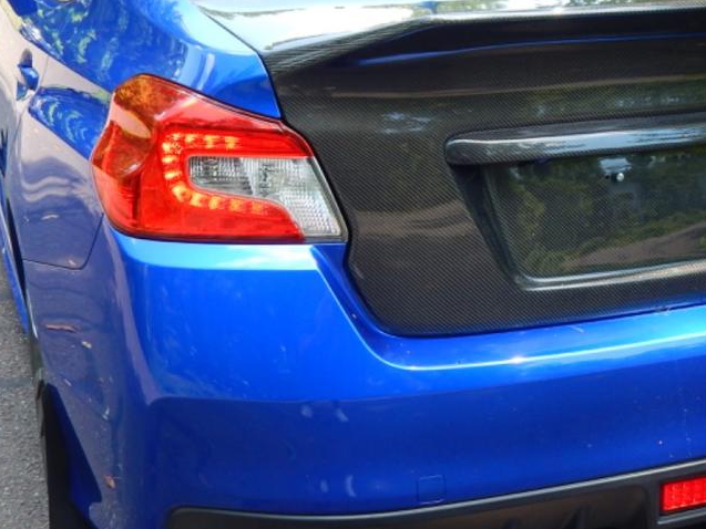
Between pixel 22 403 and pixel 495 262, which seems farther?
pixel 22 403

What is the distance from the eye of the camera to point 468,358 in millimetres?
2289

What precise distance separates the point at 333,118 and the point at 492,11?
0.36 m

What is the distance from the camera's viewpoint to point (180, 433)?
230 centimetres

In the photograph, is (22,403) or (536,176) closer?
(536,176)

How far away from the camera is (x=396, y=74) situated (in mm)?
2251

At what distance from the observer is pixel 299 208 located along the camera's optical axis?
7.42 ft

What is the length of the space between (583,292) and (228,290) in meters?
0.65

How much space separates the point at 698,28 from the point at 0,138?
7.95 feet

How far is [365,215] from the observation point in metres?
2.28

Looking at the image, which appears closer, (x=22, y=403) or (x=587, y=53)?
(x=587, y=53)

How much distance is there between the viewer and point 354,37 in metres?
2.24

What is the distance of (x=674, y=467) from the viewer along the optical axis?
95.4 inches

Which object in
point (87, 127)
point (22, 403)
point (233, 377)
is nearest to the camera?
point (233, 377)

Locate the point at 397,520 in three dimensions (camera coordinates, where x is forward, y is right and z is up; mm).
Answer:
(2317, 79, -457)

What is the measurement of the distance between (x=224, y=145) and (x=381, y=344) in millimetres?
435

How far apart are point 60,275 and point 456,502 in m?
1.00

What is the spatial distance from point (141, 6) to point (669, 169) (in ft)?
3.53

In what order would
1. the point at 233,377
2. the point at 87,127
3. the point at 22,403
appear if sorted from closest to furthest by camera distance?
the point at 233,377, the point at 87,127, the point at 22,403

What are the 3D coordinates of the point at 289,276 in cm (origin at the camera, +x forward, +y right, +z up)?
(224, -11, -2)

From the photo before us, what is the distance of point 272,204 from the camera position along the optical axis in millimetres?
2260

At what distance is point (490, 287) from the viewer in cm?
233

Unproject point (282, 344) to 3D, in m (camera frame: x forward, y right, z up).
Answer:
(2.23, -0.12, -0.14)
